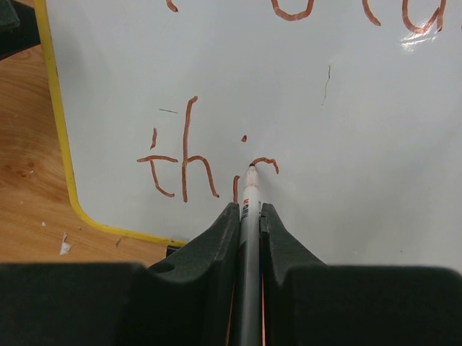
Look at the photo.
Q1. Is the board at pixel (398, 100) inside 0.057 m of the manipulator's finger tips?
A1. No

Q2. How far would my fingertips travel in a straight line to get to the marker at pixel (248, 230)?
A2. 2.7 cm

